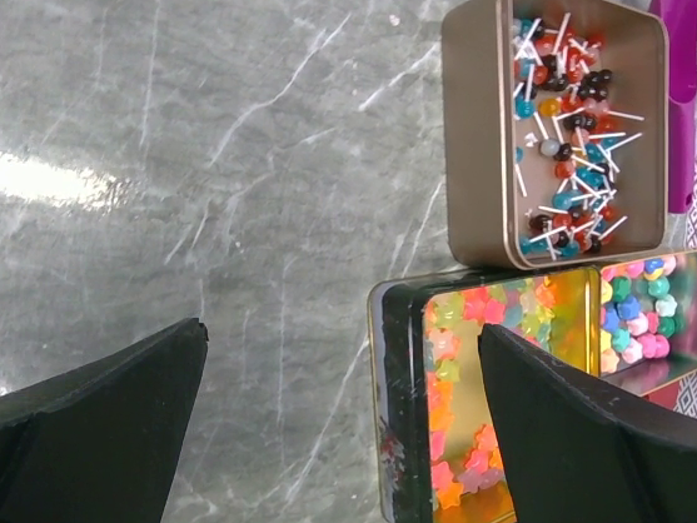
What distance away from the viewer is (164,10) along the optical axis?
250mm

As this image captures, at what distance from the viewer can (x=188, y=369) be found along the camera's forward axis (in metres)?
0.135

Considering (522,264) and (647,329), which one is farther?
(647,329)

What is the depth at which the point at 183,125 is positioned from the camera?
10.10 inches

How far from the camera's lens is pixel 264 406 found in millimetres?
284

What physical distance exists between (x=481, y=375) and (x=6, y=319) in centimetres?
29.6

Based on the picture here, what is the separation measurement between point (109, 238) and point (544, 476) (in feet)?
0.722

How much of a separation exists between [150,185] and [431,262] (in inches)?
7.37

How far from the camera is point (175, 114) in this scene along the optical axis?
0.835ft

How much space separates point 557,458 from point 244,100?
24.2 centimetres

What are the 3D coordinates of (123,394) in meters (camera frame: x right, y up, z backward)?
(-0.046, -0.027, -0.099)

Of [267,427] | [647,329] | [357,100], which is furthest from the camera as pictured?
[647,329]

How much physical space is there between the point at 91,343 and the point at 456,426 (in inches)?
9.69

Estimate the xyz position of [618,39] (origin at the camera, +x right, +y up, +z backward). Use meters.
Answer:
(0.224, 0.184, -0.401)

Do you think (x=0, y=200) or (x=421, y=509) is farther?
(x=421, y=509)

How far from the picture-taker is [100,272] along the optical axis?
0.786 feet

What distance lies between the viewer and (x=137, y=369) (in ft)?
0.345

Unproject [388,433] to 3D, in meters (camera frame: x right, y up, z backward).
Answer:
(0.026, -0.111, -0.312)

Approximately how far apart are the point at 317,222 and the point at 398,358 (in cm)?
9.6

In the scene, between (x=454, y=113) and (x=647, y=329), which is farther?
(x=647, y=329)

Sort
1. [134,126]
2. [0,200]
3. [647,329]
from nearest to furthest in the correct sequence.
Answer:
[0,200] → [134,126] → [647,329]

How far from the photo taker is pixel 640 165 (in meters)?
0.406

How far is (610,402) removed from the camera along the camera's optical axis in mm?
84
